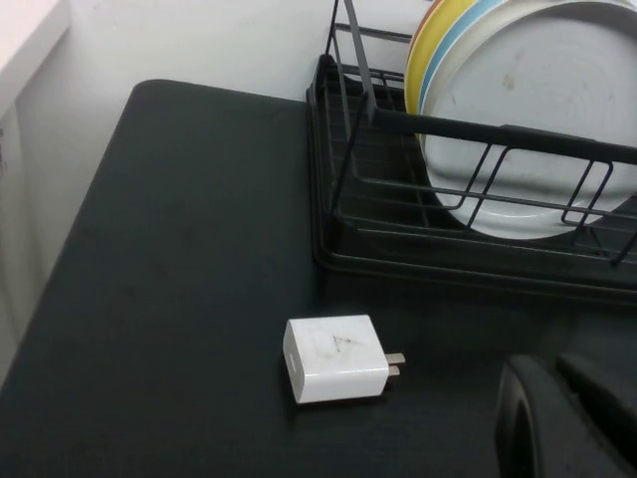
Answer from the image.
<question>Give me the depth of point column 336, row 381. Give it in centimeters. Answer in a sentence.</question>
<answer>From the viewpoint of this photo, point column 336, row 381 is 35.9 cm away.</answer>
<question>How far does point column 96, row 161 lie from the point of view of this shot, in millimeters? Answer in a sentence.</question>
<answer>The z-distance from the camera to point column 96, row 161 is 782 mm.</answer>
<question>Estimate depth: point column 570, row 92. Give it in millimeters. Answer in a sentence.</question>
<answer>Seen from the camera, point column 570, row 92 lies at a depth of 475 mm.</answer>
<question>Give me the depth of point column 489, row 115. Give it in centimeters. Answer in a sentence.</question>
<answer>The distance between the lens and point column 489, row 115 is 47.8 cm.</answer>
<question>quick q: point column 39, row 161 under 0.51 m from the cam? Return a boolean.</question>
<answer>False</answer>
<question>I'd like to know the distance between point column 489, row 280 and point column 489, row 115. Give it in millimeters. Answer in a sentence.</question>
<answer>The 3D distance between point column 489, row 280 and point column 489, row 115 comes to 132 mm.</answer>
